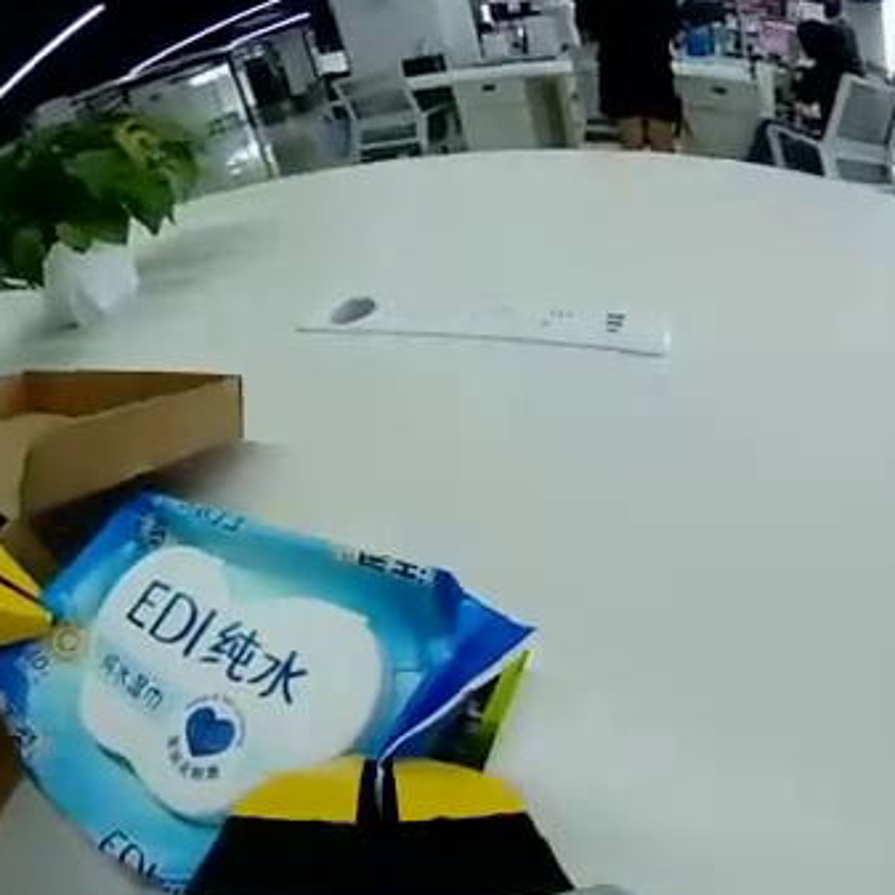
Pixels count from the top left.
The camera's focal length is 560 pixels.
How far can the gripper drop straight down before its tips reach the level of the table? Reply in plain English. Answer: The tool tip's height over the table is 69 millimetres.
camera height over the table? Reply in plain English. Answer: The camera is 198 millimetres above the table.
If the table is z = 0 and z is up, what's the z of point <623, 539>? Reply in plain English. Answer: Relative to the table, the height of point <623, 539> is 0 millimetres.
